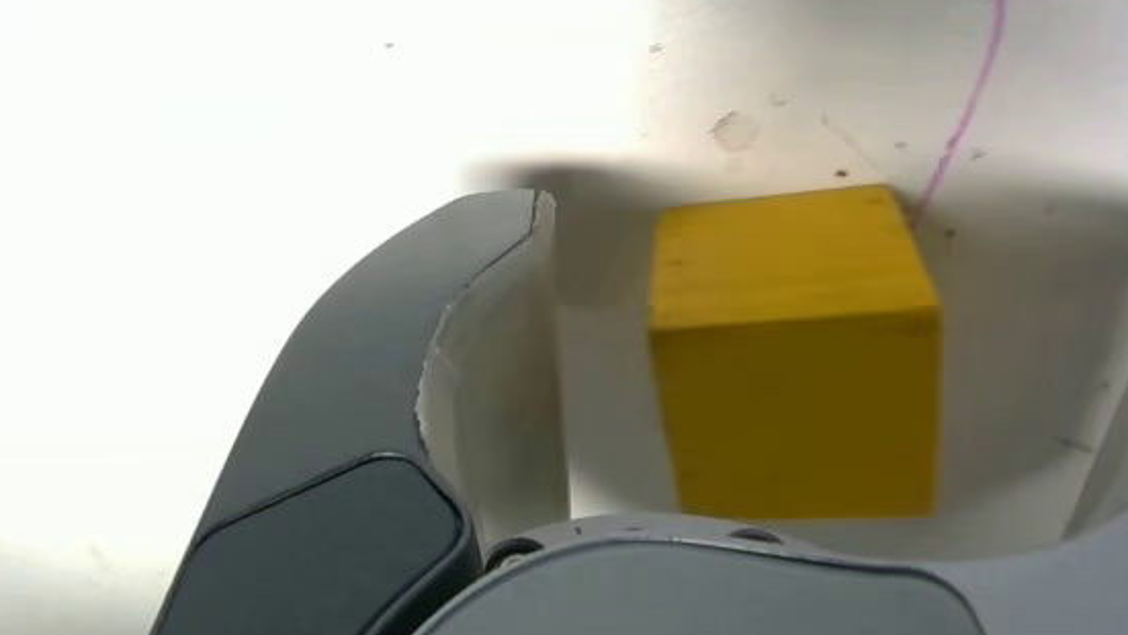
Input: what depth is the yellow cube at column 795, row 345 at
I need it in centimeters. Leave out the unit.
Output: 11.2
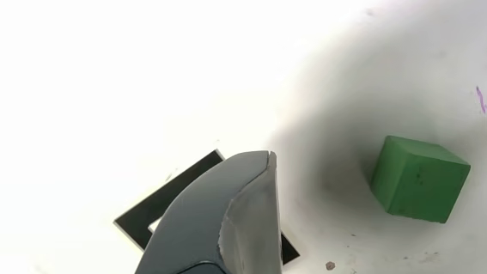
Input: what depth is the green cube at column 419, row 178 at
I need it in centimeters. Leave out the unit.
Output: 19.6
